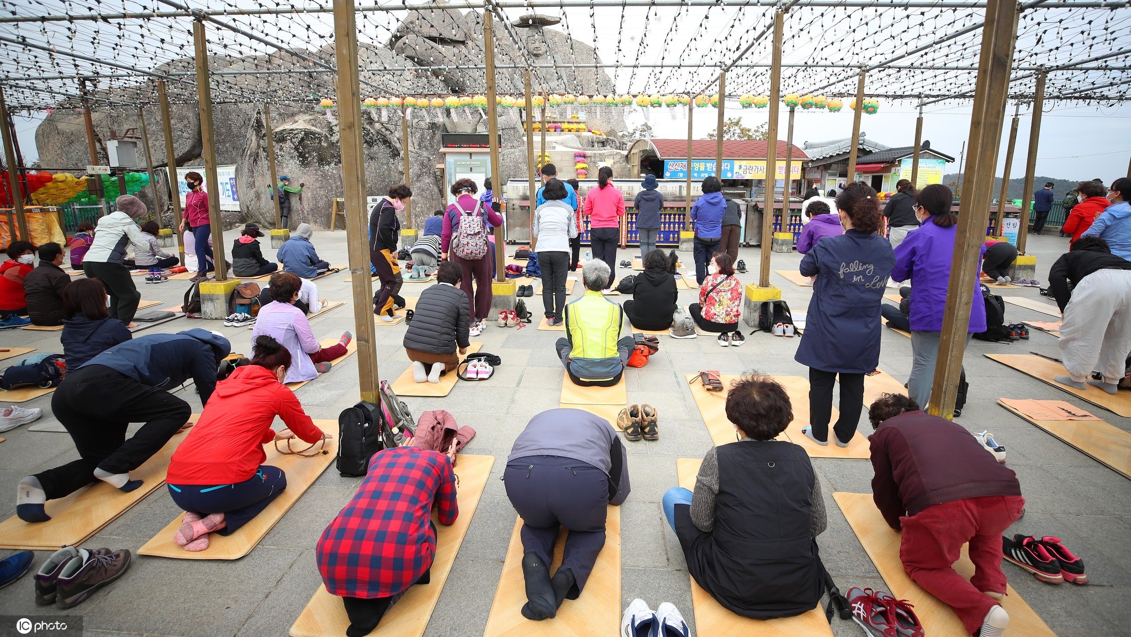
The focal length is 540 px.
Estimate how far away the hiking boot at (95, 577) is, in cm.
252.1
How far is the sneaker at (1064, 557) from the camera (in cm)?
263.3
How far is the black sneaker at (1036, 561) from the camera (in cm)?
268.6
